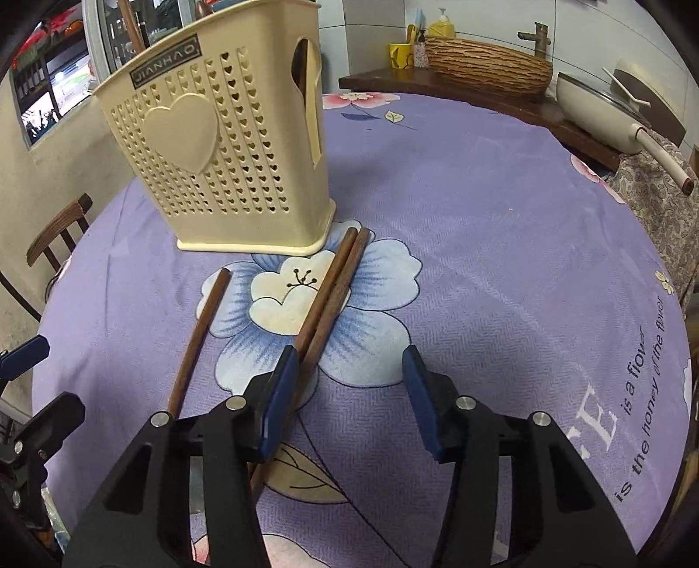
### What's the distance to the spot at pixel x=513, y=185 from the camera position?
About 8.2in

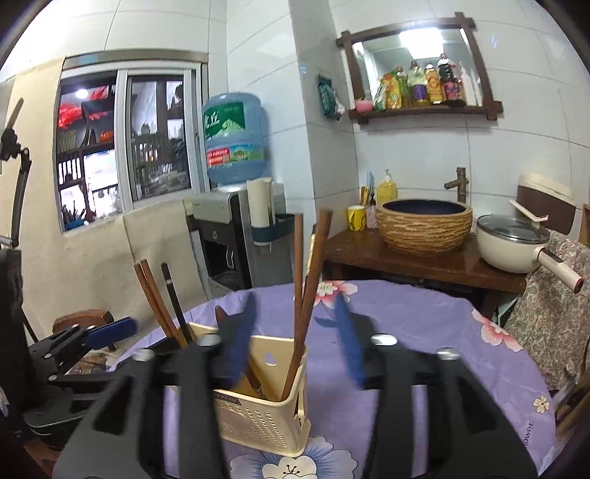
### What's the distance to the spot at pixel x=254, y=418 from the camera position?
About 5.6in

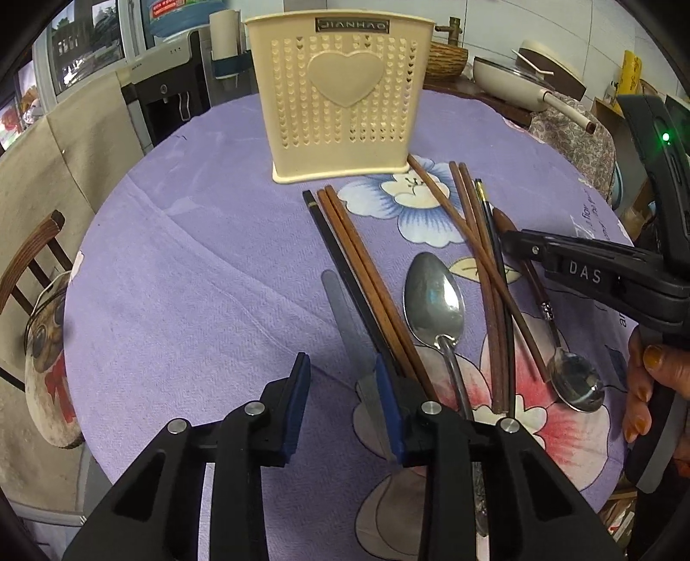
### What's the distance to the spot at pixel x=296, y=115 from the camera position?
About 6.8in

